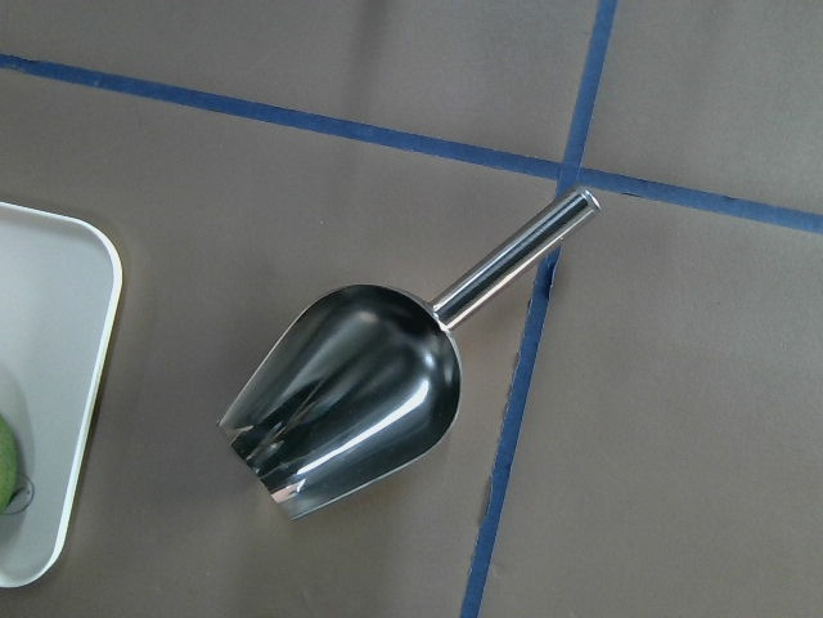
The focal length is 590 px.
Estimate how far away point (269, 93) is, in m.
0.354
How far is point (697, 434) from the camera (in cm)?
33.3
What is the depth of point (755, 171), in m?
0.331
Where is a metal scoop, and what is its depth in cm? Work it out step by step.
Pixel: (352, 395)
Edge pixels: (253, 471), (593, 197)
Apparent size = √((593 - 253)² + (471 - 197)²) = 437 px
Real size ≈ 23.7 cm
Distance from the camera = focal length × real size / apparent size = 590 × 23.7 / 437 = 32.0 cm
